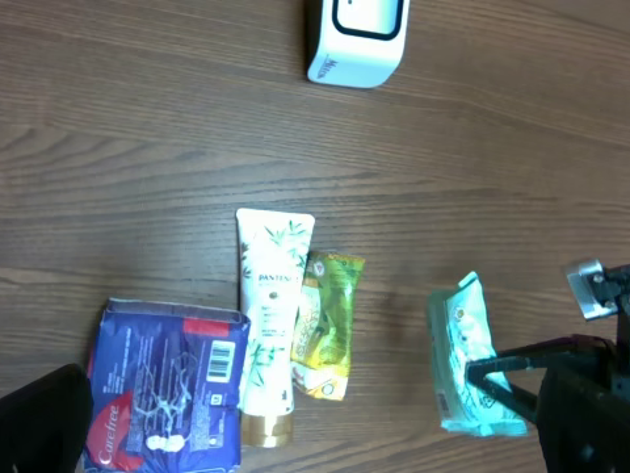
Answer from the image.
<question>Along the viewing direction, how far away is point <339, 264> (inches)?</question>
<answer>15.3 in.</answer>
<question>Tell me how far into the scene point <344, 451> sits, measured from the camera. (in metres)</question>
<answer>0.434 m.</answer>
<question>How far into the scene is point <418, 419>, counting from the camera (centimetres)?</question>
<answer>46.3 cm.</answer>
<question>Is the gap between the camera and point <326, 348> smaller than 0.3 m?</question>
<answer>Nope.</answer>
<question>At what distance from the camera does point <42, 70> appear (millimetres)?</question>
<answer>373 mm.</answer>
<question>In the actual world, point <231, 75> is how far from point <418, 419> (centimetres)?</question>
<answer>41.3 cm.</answer>
